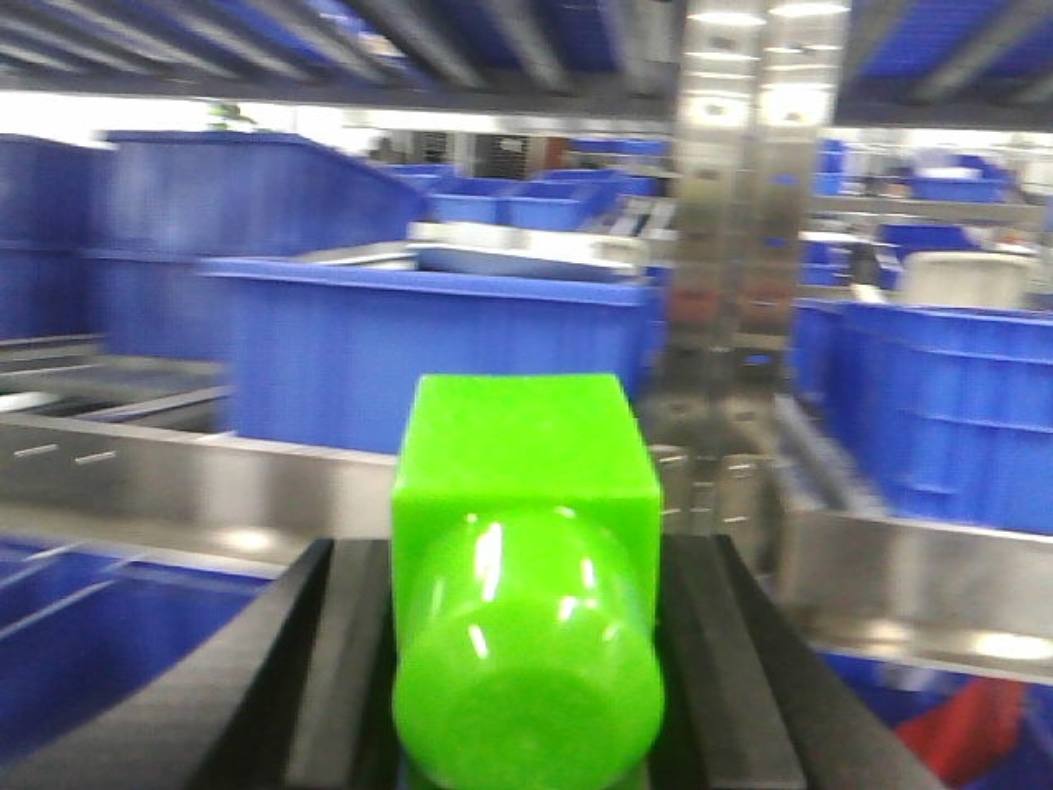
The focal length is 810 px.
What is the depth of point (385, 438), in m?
0.646
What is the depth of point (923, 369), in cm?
63.7
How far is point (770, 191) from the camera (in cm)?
66.2
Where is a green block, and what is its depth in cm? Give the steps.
Position in the image: (527, 478)
Edge pixels: (392, 583), (659, 581)
Size in pixels = √((659 − 392)² + (583 − 581)²) = 267 px
Actual size ≈ 3.2 cm
Depth = focal length × actual size / size in pixels = 810 × 3.2 / 267 = 9.7 cm
